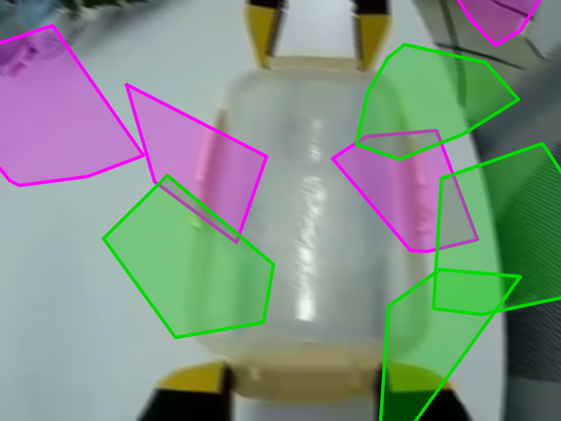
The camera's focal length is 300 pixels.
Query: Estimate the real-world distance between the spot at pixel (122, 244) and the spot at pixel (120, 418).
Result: Straight-line distance, the spot at pixel (122, 244) to the spot at pixel (120, 418): 16.3 cm.
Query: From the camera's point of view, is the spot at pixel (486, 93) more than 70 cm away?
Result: Yes
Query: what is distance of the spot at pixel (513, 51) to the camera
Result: The depth of the spot at pixel (513, 51) is 153.6 cm.
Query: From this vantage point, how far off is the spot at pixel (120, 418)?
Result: The spot at pixel (120, 418) has a depth from the camera of 18.6 cm.
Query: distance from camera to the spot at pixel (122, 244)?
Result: The spot at pixel (122, 244) has a depth from the camera of 25.9 cm.
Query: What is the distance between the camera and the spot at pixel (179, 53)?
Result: The distance from the camera to the spot at pixel (179, 53) is 39.6 cm.
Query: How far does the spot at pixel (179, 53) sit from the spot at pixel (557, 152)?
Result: The straight-line distance between the spot at pixel (557, 152) and the spot at pixel (179, 53) is 49.9 cm.
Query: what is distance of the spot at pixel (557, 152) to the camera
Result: The spot at pixel (557, 152) is at a depth of 18.6 cm.
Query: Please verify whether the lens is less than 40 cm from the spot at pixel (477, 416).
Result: Yes
